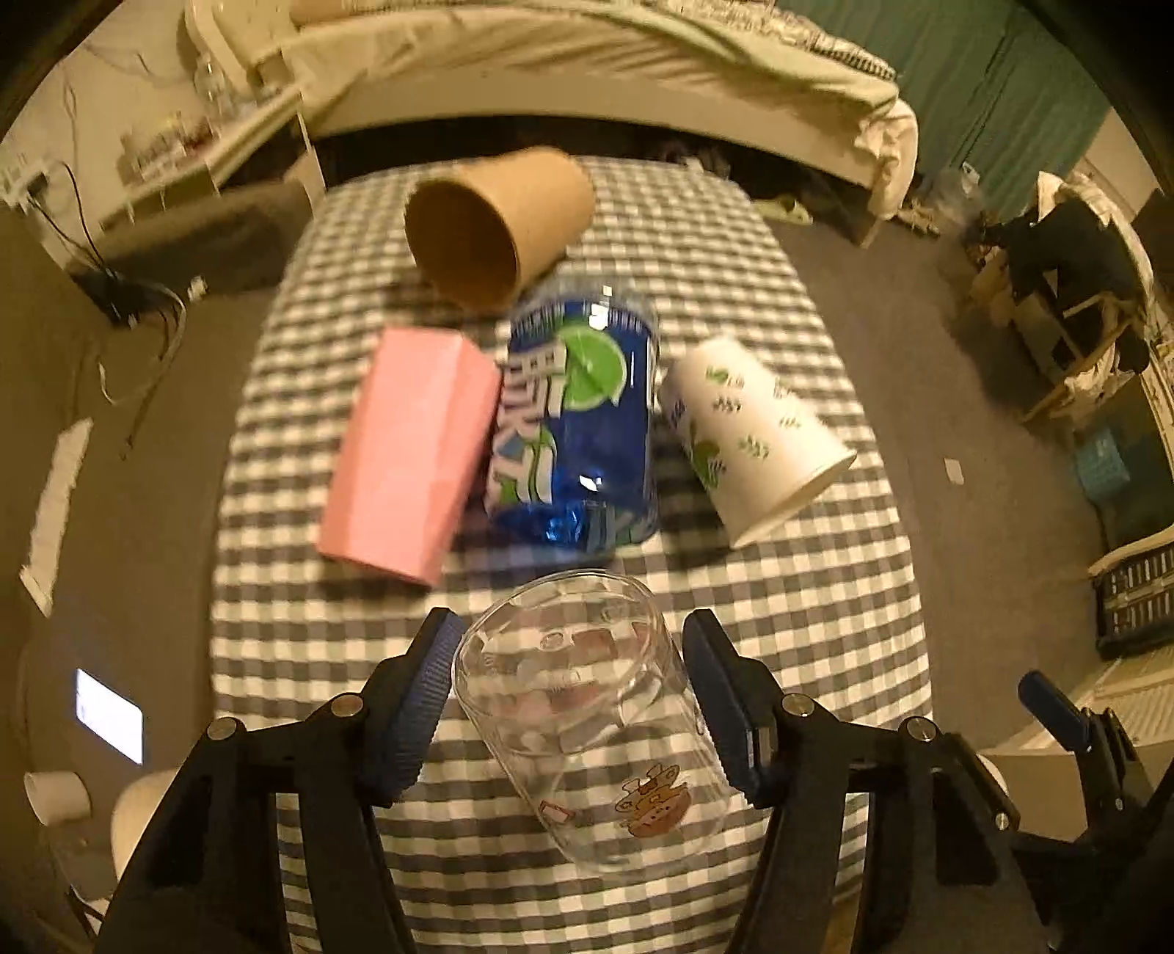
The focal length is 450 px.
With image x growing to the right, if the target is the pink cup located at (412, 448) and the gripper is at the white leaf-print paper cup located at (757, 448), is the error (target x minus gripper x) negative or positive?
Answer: negative
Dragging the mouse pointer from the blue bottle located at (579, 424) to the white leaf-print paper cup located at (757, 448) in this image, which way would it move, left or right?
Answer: right
